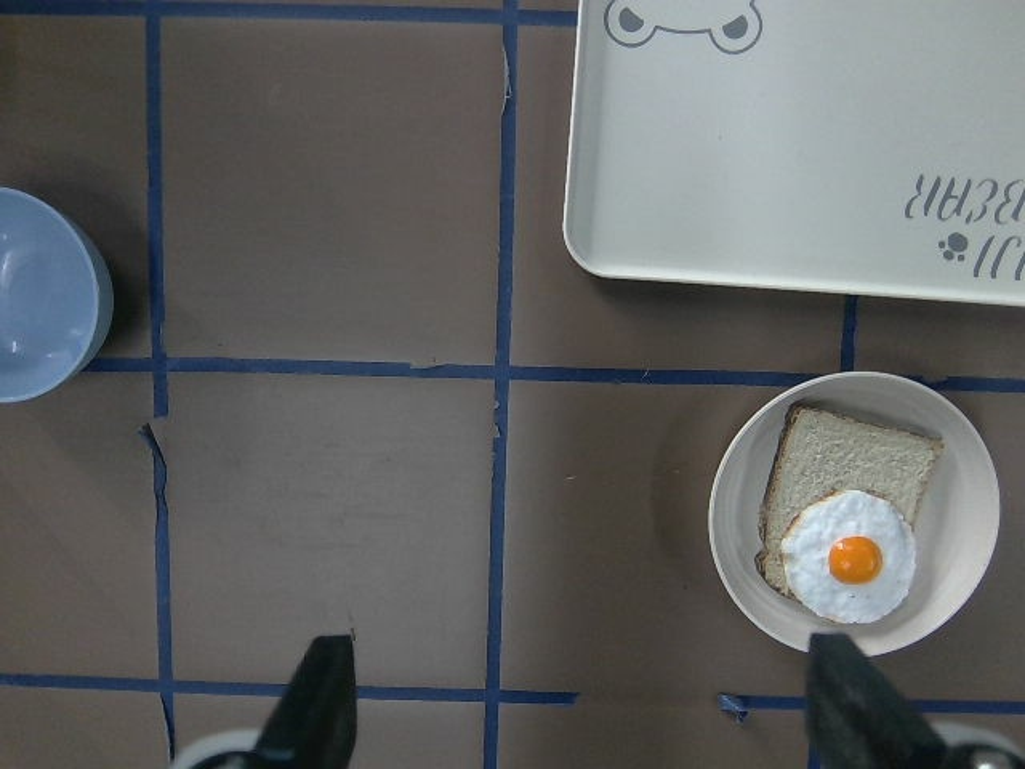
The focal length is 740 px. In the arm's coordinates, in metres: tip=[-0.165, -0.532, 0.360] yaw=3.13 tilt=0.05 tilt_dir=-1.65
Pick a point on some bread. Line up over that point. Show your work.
Bread: pixel (830, 452)
Spot straight below the gripper: (537, 438)
Error right in the image ~ 0.198 m
Error up in the image ~ -0.011 m
Image right, in the arm's axes = (cos(yaw), sin(yaw)) = (cos(3.13), sin(3.13)) = (-1.000, 0.012)
Image up, in the arm's axes = (-sin(yaw), cos(yaw)) = (-0.012, -1.000)
Move = error right * image right + error up * image up = 0.198 * (-1.000, 0.012) + (-0.011) * (-0.012, -1.000) = (-0.198, 0.013) m
Goal = tip + move = (-0.165, -0.532) + (-0.198, 0.013) = (-0.363, -0.519) m
Length of the move = sqrt((-0.198)**2 + 0.013**2) = 0.198 m
Already lined up (within 0.02 m)? 0.198 >= 0.02, so no
